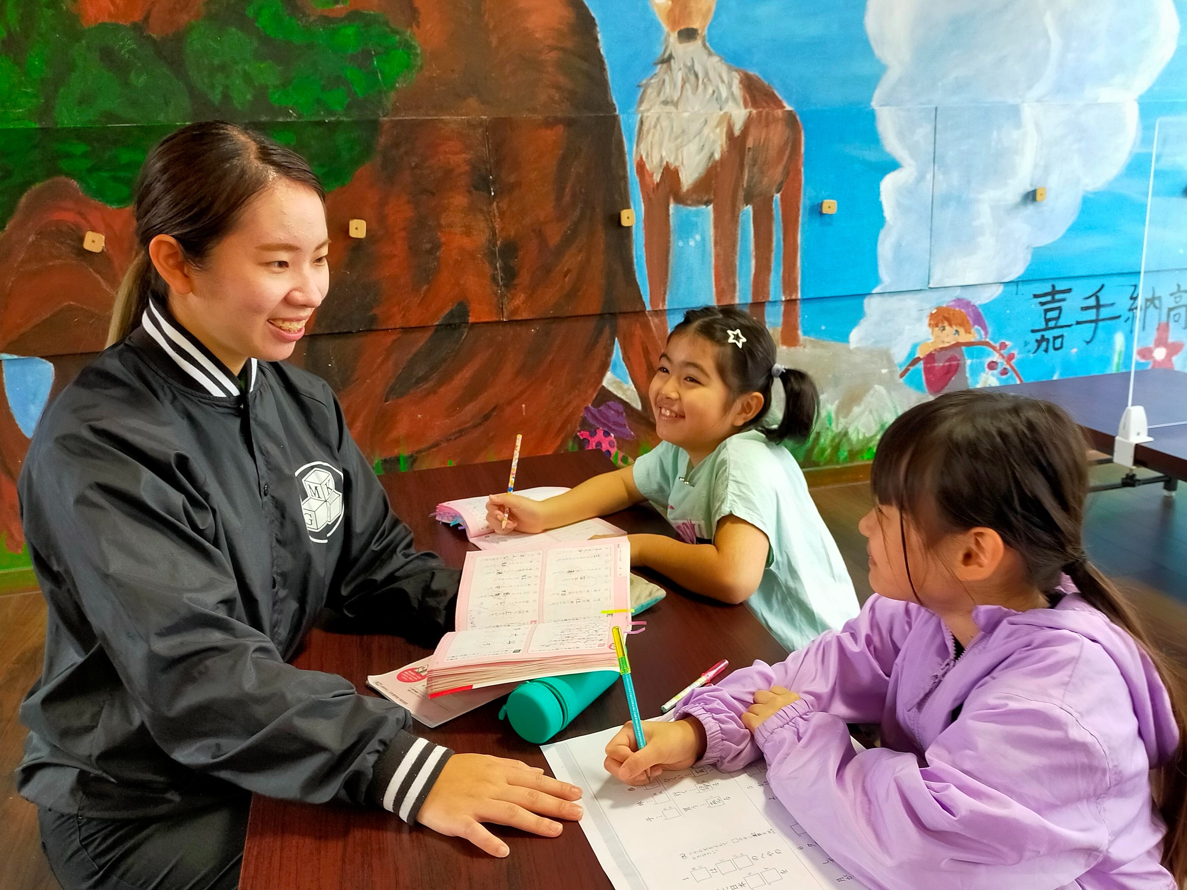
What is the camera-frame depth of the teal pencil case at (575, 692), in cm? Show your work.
Edge pixels: (517, 732), (663, 589)
Actual size across the line of sight ≈ 22.5 cm
Apparent size = √((663 - 517)² + (732 - 589)²) = 204 px
Focal length ≈ 850 px
Depth = focal length × actual size / apparent size = 850 × 22.5 / 204 = 93.8 cm
